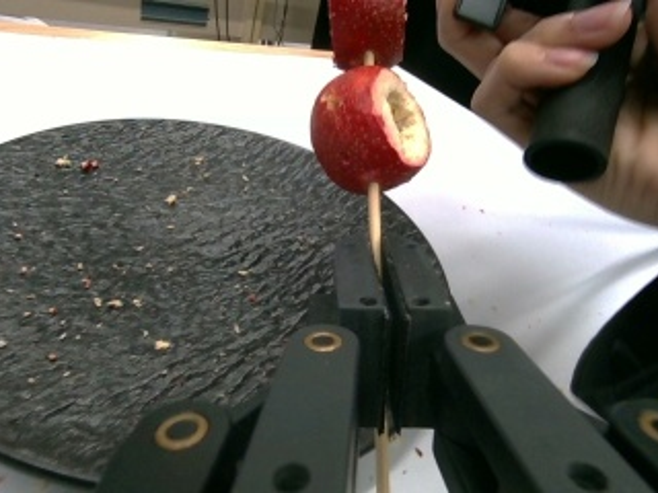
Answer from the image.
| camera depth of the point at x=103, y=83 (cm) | 32 |
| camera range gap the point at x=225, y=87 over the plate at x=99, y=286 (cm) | 21 |
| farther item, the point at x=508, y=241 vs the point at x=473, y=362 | point at x=508, y=241 |
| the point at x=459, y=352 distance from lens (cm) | 7 |
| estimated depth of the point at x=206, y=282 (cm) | 18 |
